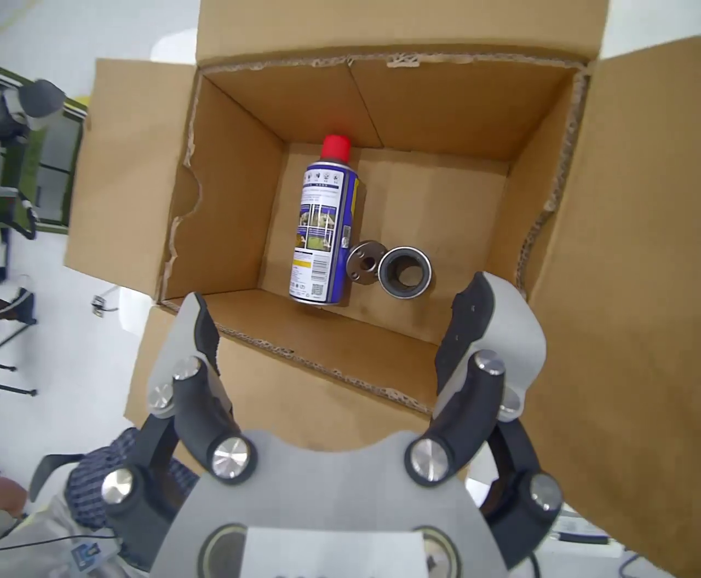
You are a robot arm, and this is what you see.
Q: Is the box near x=230, y=180 set back farther from the camera than point x=174, y=347?
A: Yep
Q: i need the depth for the spray can near x=326, y=218
Give it in cm. Tell me briefly.
A: Looks like 28.3 centimetres.
Q: Depth to point x=593, y=228, please. Give it in cm. Answer in a sentence.
A: I'd estimate 12.4 centimetres.
